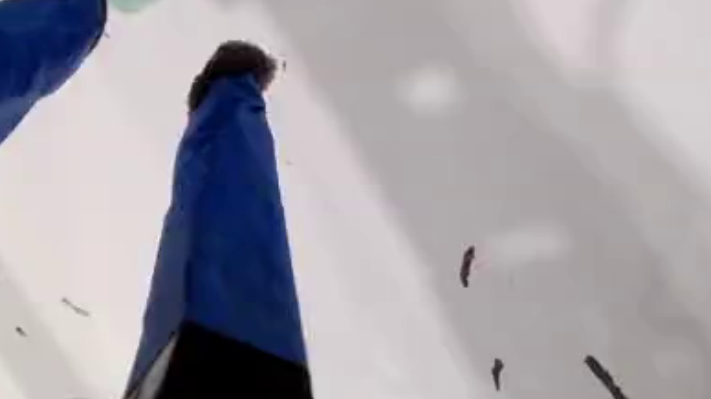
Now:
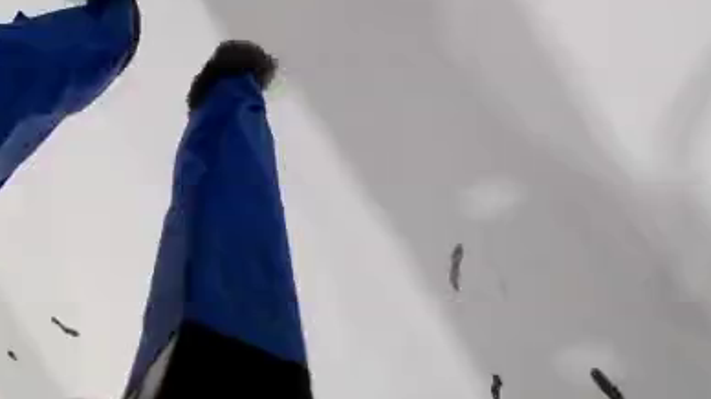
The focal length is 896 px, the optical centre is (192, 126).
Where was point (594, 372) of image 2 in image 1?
[588, 359]
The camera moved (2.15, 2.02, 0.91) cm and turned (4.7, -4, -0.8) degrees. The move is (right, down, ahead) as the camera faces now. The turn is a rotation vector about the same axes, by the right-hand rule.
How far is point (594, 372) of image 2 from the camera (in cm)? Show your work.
In image 1: (588, 359)
Lens distortion: small
With the camera's turn undone = (588, 359) rotated by (-4.7, 4, 0.8) degrees = (673, 455)
Disparity in y = 455 - 372 = 83 px
Pixels from centre = 455 - 126 = 329 px
Depth = (focal length × move down - pixels from centre × move ahead) / disparity = (896 × 2.02 - 329 × 0.91) / 83 = (1809.92 - 299.39) / 83 = 1510.53 / 83 = 18.2 cm
